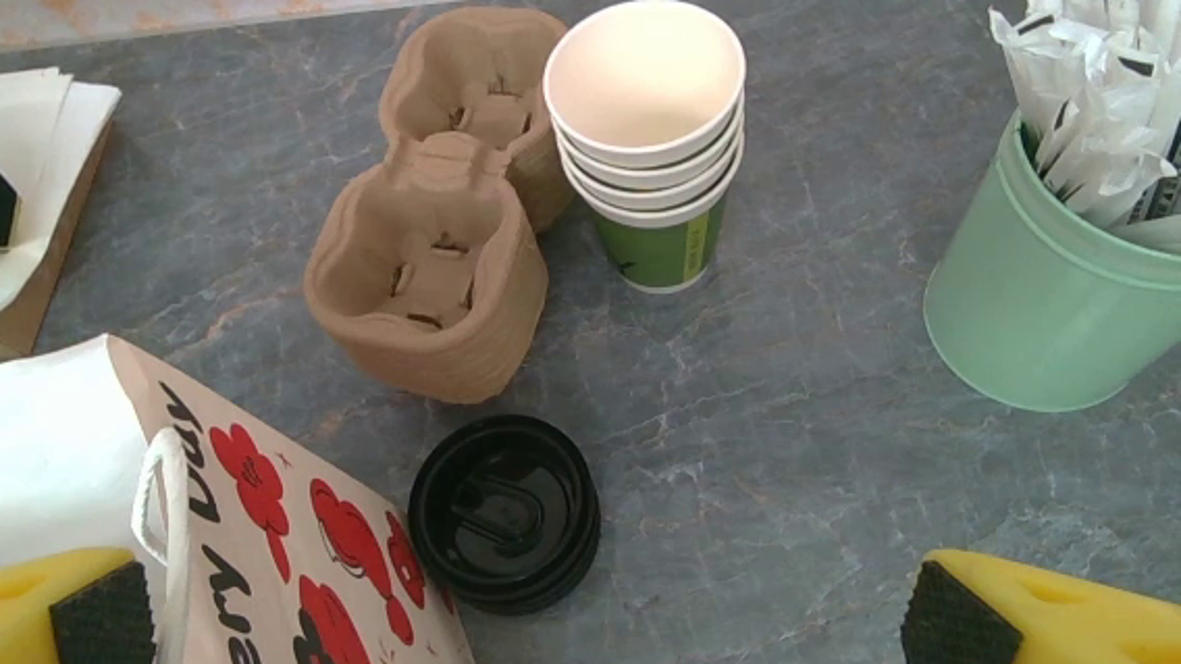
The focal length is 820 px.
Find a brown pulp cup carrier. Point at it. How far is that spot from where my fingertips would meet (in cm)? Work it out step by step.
Where the fingertips would meet: pixel (527, 586), depth ≈ 9.3 cm
Brown pulp cup carrier: pixel (425, 277), depth ≈ 44.1 cm
Ahead = object depth − fingertip depth = 44.1 − 9.3 = 34.8 cm
Right of the fingertips ≈ -5.4 cm
Down from the fingertips ≈ -3.7 cm
Total distance = √(ahead² + right² + down²) = √(34.8² + (-5.4)² + (-3.7)²) = 35.4 cm
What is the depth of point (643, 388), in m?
0.458
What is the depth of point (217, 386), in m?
0.512
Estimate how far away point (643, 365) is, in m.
0.465
